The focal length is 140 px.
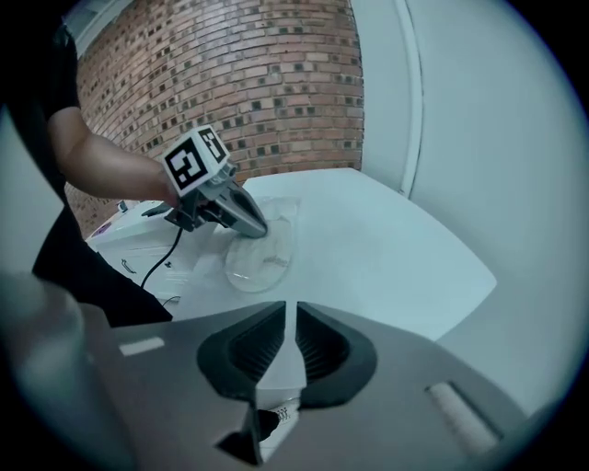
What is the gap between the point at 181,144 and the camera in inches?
4.80

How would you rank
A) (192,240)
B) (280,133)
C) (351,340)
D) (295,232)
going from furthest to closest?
(280,133) > (192,240) > (295,232) > (351,340)

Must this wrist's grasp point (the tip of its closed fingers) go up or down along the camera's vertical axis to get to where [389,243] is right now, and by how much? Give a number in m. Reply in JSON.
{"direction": "up", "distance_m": 0.035}

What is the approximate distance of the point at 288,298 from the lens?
17.9cm

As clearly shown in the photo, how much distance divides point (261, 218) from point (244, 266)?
94 mm

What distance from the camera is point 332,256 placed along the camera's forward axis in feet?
0.770

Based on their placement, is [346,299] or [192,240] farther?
[192,240]

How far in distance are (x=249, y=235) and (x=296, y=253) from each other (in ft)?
0.295

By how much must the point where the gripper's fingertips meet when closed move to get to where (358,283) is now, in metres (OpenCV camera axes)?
(0.102, 0.020, 0.080)

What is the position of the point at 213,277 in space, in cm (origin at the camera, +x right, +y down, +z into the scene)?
(-13.7, 7.4, 21.6)

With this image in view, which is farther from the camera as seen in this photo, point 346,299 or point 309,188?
point 309,188

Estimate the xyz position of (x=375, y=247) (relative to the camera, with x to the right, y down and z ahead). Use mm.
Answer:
(152, 25, 238)

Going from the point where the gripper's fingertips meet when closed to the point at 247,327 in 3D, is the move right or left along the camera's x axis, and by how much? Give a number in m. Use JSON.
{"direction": "left", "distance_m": 0.018}

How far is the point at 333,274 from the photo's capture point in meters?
0.205

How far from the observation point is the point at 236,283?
0.191 m

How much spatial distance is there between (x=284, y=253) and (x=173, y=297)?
3.188 feet

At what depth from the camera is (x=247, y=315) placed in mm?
77

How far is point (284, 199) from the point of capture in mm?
439

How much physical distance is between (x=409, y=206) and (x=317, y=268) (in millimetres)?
371

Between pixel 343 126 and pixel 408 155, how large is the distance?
0.425 metres

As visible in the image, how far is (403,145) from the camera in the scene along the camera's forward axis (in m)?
0.403

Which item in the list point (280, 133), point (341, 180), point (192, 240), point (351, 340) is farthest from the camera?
point (280, 133)

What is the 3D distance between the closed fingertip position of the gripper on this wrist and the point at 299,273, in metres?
0.108

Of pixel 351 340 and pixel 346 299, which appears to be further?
pixel 346 299

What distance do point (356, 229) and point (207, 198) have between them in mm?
281

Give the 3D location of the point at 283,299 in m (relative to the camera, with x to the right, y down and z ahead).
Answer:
(-0.013, 0.088, 0.178)

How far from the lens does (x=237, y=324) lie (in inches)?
2.53
